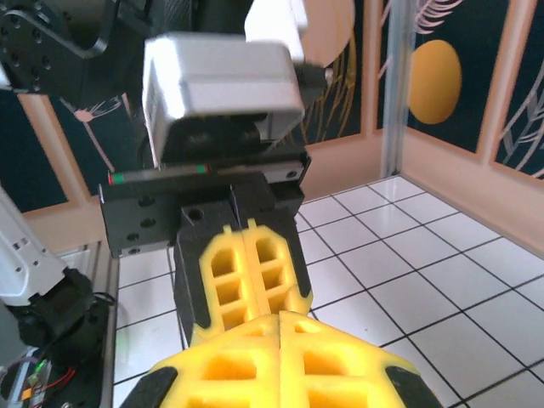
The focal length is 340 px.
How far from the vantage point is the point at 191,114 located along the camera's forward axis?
0.306ft

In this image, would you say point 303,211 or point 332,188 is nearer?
point 303,211

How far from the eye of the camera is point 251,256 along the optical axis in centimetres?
13.7

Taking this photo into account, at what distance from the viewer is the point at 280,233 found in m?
0.14

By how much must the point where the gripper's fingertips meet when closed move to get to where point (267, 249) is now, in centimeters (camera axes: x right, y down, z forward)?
(-0.4, -1.6, 5.3)

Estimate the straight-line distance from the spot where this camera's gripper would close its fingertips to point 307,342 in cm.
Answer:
2.2

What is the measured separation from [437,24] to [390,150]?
315 millimetres

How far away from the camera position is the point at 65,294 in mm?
434

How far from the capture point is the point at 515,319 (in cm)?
47.6

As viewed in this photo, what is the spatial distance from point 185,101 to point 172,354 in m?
0.48

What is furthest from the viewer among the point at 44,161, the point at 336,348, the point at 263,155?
the point at 44,161

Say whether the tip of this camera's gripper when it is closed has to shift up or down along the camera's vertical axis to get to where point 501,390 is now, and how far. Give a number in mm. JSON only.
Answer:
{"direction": "down", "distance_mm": 183}

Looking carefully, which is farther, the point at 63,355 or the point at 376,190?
the point at 376,190

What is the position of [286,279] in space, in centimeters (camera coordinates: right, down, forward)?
(0.6, 3.0, 14.1)

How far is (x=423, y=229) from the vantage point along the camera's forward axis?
673 millimetres

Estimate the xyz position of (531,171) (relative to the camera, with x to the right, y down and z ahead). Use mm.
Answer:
(459, -64, 587)

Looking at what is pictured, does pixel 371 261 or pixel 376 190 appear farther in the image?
pixel 376 190

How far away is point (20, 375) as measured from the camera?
0.48 m

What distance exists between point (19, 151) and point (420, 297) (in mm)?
761

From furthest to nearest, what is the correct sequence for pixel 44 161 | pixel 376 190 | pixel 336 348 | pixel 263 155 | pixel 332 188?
pixel 332 188
pixel 376 190
pixel 44 161
pixel 263 155
pixel 336 348

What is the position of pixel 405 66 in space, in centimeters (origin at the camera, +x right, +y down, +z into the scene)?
(31.7, -33.5, 79.3)

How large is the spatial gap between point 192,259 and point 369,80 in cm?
80.0

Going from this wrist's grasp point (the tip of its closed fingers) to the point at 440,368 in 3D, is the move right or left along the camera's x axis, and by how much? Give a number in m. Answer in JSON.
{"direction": "right", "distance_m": 0.214}

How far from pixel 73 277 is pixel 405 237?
57.0cm

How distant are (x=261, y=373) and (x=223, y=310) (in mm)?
66

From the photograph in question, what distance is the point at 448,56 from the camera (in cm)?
68.8

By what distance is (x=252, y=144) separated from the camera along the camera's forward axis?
0.14 meters
